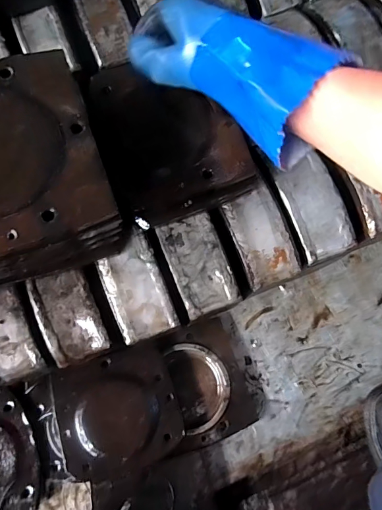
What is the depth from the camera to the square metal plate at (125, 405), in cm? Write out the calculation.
Edges: (59, 432), (175, 397)
True size across the line of sight: about 15.9 cm
Size in the image = sqrt((175 - 59)^2 + (432 - 397)^2) = 121 px
Focal length: about 390 px
Distance = focal length * true size / size in the image = 390 * 15.9 / 121 = 51.2 cm
